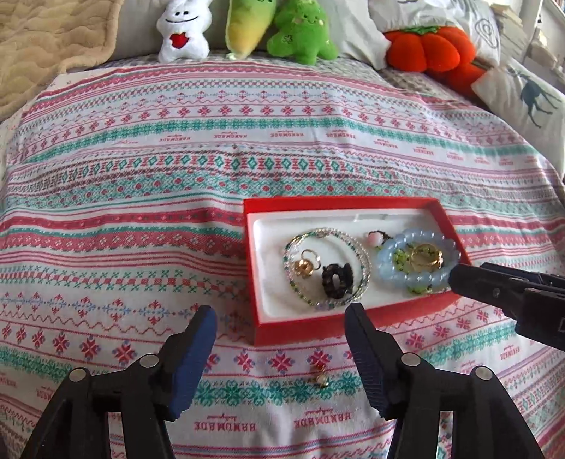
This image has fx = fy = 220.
Does this frame include the white bunny? Yes or no?
yes
Where in the image can you see the red jewelry box? It may not be in the frame, in which case answer NOT_FOUND.
column 317, row 331
Judging by depth only, is the small gold earring at column 321, row 379 nearer to the viewer than the spot at pixel column 179, row 48? Yes or no? It may not be in the frame, in which case answer NOT_FOUND.
yes
